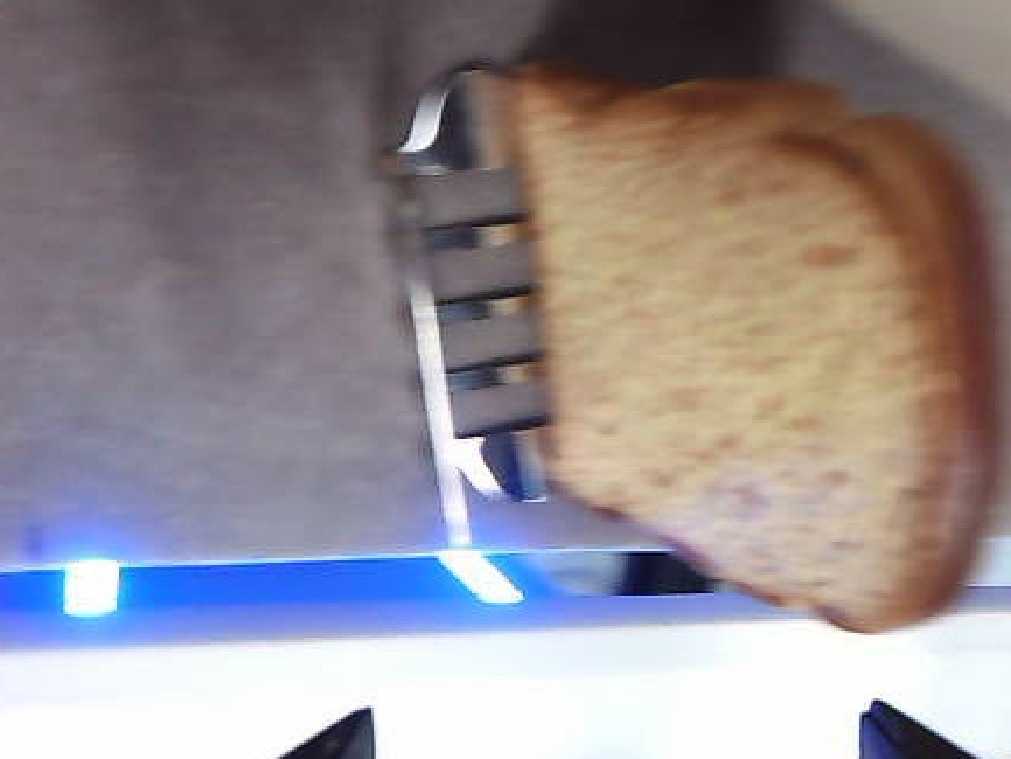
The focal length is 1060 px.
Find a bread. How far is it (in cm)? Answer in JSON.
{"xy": [767, 339], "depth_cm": 21.2}
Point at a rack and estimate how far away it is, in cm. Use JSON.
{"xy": [468, 290], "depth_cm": 28.2}
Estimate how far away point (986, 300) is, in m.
0.177
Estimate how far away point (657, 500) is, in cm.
26.8
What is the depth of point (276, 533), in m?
0.283
